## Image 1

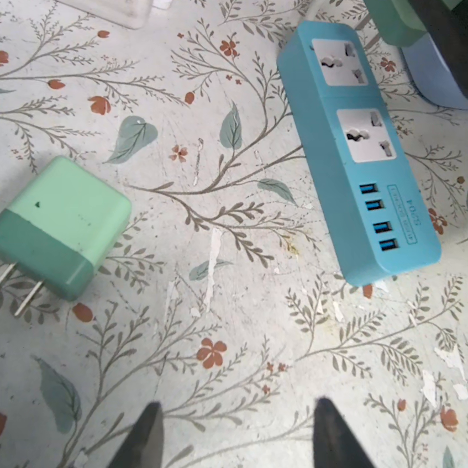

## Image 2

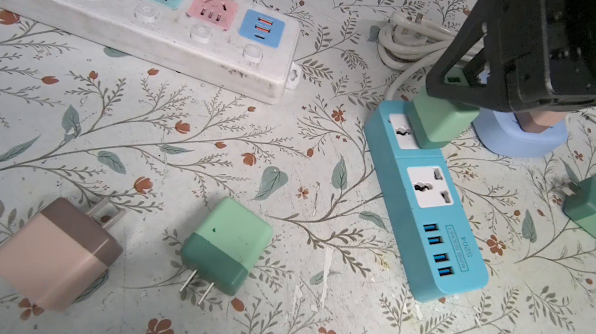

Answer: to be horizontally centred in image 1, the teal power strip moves left.
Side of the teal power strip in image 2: right.
